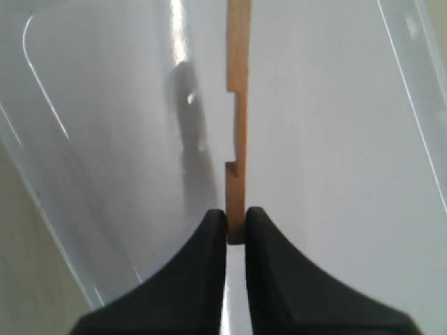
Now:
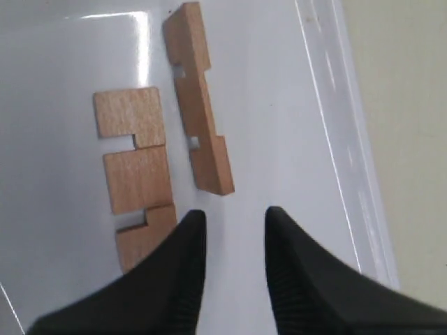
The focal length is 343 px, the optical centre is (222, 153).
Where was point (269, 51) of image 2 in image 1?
out of view
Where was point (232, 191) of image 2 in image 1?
moved
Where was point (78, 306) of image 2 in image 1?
on the gripper
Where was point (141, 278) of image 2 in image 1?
on the gripper
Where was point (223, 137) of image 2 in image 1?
moved
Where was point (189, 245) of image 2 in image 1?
on the gripper
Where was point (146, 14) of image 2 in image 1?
out of view
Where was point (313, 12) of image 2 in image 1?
out of view
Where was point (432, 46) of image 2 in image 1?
out of view
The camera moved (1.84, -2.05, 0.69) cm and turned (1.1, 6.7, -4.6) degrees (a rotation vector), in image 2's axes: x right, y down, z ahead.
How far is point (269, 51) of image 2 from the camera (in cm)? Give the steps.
In image 1: out of view, so can't triangulate
Depth: about 16.4 cm
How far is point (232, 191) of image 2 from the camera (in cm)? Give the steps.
In image 1: it moved, so can't triangulate
Depth: about 13.7 cm
